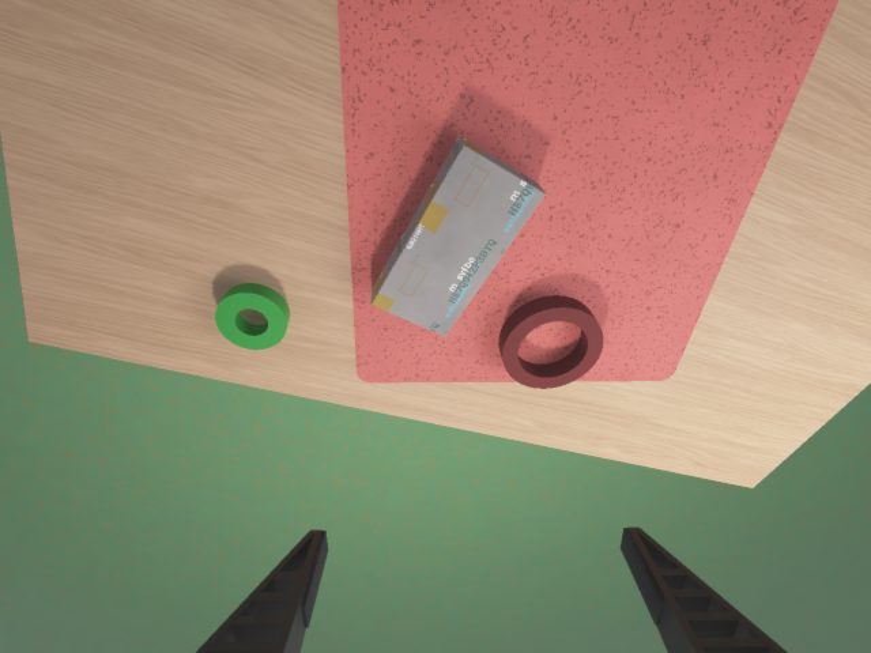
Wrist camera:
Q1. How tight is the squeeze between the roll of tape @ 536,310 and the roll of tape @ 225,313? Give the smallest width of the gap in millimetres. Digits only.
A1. 223

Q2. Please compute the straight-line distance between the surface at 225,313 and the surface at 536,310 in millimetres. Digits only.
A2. 308

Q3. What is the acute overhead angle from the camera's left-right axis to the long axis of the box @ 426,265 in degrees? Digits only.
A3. 60

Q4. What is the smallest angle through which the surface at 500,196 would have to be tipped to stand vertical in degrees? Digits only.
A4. 90

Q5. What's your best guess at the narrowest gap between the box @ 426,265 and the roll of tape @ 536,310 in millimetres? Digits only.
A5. 61

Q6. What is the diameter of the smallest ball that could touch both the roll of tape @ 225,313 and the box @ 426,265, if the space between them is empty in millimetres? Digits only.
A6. 87

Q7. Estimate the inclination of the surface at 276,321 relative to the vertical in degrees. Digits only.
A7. 89

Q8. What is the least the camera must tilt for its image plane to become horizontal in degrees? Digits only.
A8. 35

